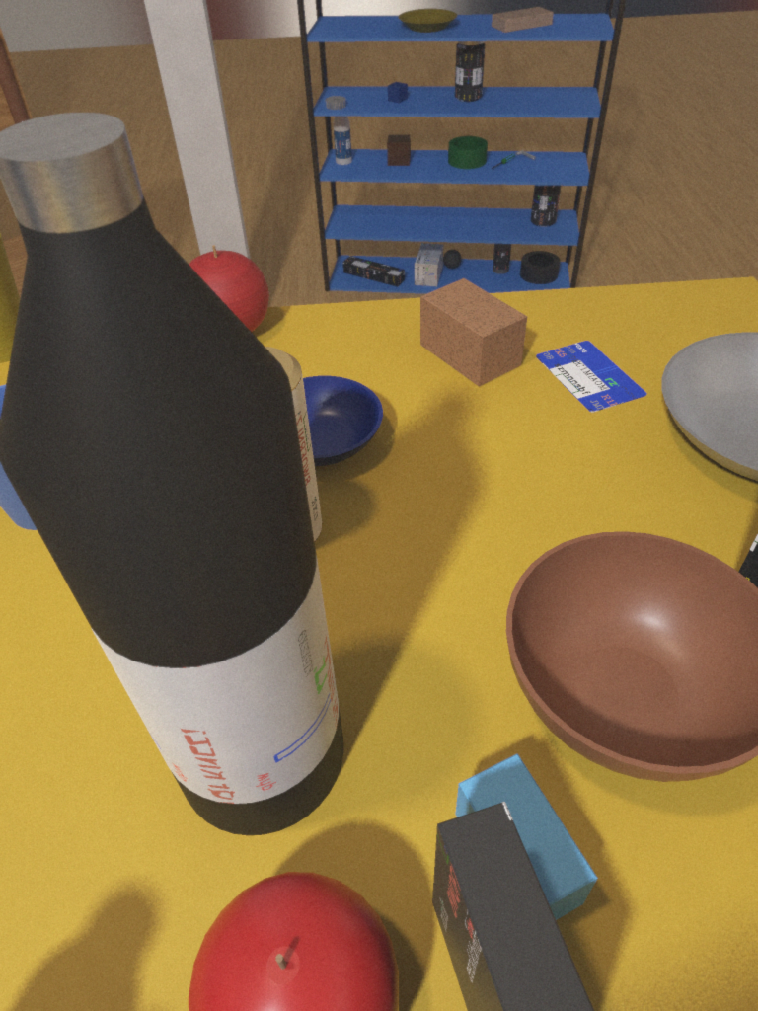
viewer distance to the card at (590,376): 0.607m.
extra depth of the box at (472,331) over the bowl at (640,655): 0.158m.
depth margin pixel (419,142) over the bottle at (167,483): 2.794m.
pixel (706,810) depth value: 0.361m.
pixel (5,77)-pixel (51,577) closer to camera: Pixel (51,577).
